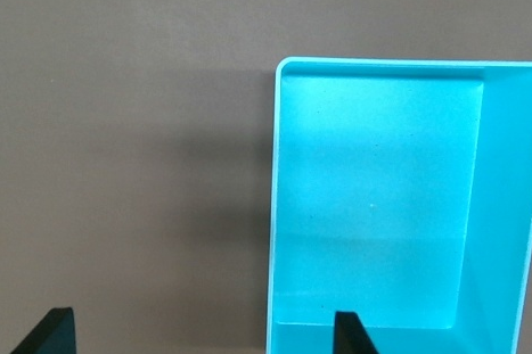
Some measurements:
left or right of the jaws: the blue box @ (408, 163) right
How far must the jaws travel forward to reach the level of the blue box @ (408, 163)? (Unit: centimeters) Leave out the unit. 33.2
